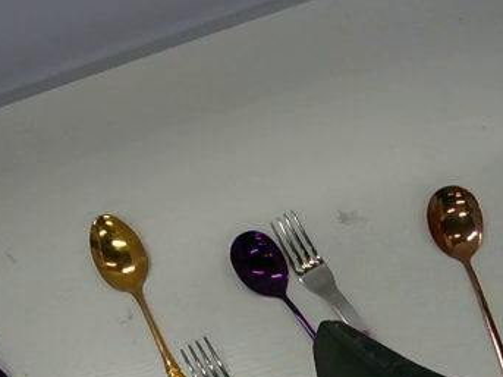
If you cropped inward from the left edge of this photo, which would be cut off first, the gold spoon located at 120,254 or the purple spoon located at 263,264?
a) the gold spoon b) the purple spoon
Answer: a)
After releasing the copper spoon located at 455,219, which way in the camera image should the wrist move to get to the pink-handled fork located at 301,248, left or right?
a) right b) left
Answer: b)
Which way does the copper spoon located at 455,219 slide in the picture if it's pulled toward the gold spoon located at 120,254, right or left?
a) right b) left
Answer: b)
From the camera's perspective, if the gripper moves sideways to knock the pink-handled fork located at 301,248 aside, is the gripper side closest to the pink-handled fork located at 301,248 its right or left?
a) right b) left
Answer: a)
